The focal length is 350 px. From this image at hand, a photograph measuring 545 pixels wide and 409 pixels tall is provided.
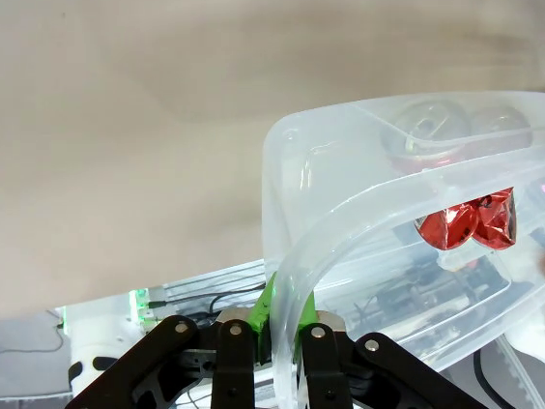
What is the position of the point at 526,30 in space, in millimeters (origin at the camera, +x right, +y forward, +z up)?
(325, 323, 223)

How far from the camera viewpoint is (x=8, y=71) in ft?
0.686

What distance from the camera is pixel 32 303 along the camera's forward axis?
0.382m

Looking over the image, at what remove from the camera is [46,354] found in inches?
75.67

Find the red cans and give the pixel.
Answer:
[468, 225]

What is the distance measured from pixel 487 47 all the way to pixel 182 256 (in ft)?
1.457

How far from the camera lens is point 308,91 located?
312mm

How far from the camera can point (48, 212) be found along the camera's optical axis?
0.307m

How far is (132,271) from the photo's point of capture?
39.8 centimetres

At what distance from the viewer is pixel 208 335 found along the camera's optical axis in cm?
11.1

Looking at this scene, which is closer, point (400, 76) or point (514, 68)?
point (400, 76)

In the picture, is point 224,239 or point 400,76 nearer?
point 400,76

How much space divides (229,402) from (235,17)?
0.259m

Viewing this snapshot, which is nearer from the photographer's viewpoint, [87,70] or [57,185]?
[87,70]

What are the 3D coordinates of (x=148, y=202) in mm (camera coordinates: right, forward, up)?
(-125, 340, 2)

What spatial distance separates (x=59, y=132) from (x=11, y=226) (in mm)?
134

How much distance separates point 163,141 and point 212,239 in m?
0.142

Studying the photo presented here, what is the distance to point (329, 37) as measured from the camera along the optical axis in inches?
11.06
